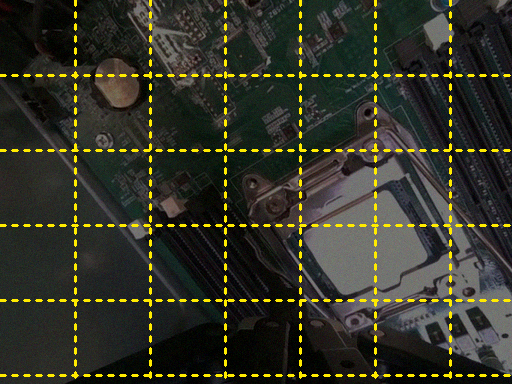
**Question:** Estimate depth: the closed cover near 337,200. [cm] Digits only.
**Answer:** 14.5

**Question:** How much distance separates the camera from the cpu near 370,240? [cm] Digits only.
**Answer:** 14.9

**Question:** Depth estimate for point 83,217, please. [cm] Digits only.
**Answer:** 16.7

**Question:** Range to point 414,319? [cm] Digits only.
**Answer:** 16.7

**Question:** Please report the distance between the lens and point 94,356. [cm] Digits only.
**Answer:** 19.9

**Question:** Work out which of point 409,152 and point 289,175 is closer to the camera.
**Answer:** point 409,152

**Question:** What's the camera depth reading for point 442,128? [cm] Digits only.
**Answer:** 13.2

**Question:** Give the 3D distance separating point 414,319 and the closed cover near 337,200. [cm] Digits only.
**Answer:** 7.5

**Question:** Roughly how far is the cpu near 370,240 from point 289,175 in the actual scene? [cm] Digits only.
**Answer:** 4.4

